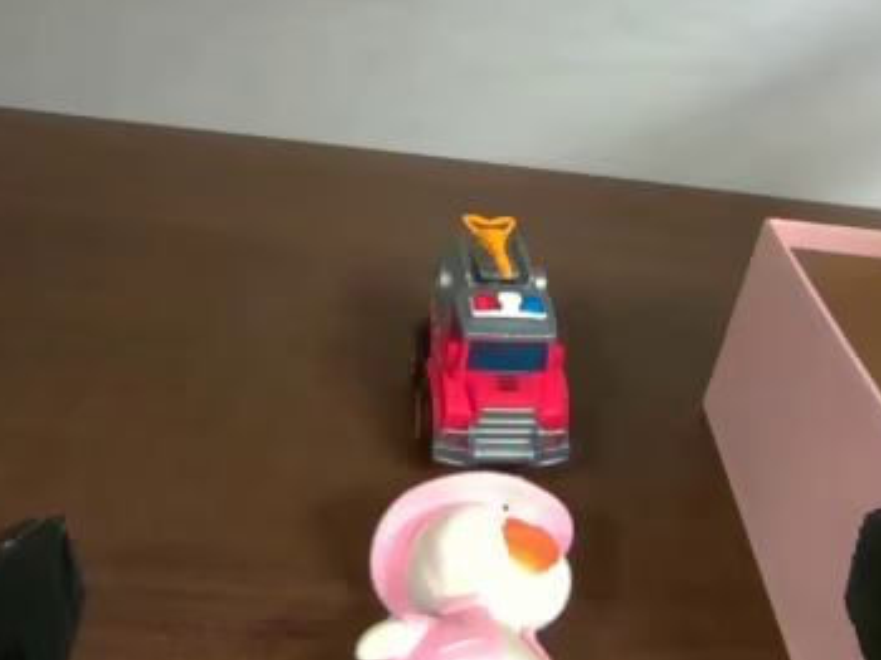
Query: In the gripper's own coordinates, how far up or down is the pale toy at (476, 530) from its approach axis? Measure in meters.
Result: Move 0.11 m down.
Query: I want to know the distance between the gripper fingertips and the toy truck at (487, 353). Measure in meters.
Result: 0.22 m, roughly.
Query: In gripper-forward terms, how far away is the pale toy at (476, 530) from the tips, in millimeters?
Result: The pale toy at (476, 530): 120 mm.
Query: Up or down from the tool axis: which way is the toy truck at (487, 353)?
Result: Go down.
